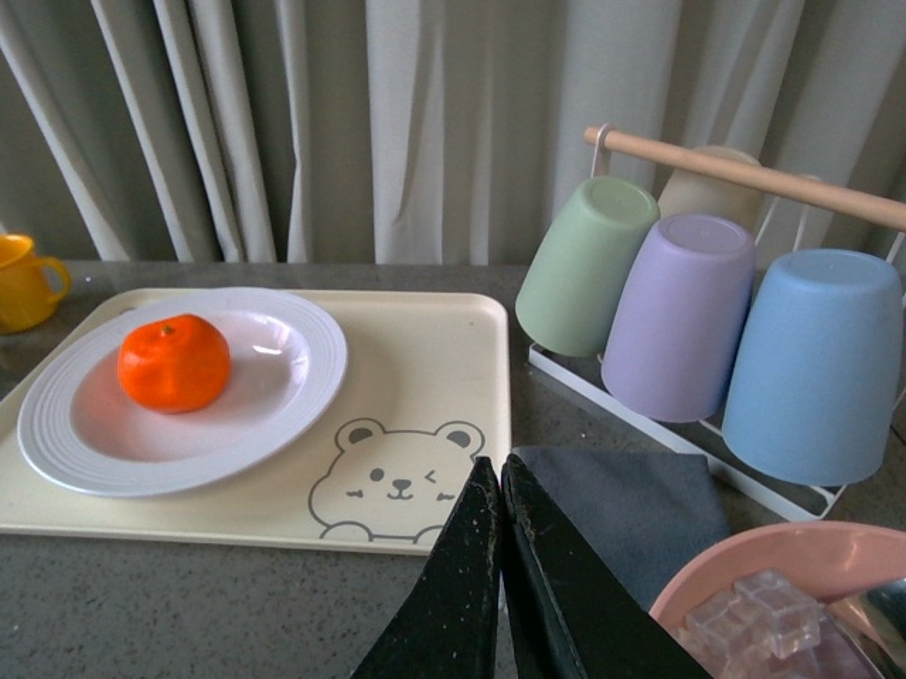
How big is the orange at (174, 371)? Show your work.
True size ≈ 6.7 cm
Edge pixels: (174, 317), (174, 412)
Size in the image = 412 - 317 = 95 px
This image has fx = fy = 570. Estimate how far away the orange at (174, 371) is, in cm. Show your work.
Distance from the camera = focal length · true size / size in the image = 570 · 6.7 / 95 = 40.2 cm
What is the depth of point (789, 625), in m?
0.208
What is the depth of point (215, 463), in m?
0.345
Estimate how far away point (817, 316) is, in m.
0.251
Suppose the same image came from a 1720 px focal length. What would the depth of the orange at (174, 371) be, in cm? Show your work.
Distance from the camera = focal length · true size / size in the image = 1720 · 6.7 / 95 = 121.3 cm
